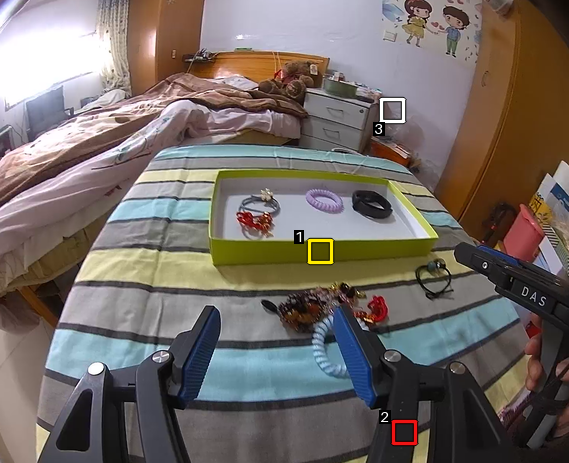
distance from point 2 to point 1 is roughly 197 mm
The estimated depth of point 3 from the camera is 1423 mm.
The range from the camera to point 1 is 233 mm.
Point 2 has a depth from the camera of 39 mm.
